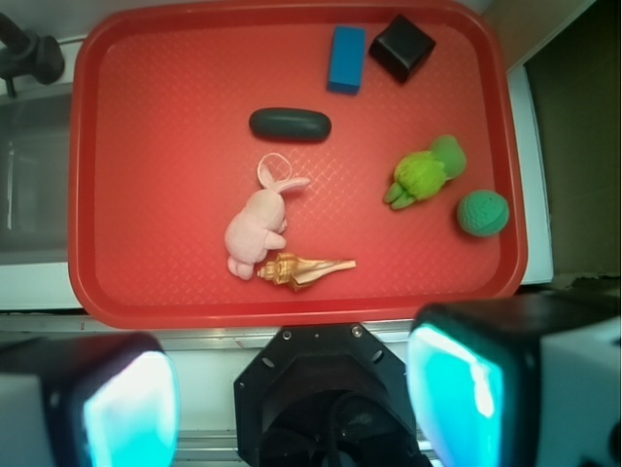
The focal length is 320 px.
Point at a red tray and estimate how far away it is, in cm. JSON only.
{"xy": [146, 283], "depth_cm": 28.5}
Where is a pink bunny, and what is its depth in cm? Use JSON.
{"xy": [256, 228], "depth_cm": 25.7}
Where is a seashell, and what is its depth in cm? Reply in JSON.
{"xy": [298, 269], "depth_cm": 26.4}
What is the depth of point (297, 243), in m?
0.290
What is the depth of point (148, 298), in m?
0.284
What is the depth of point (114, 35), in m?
0.292
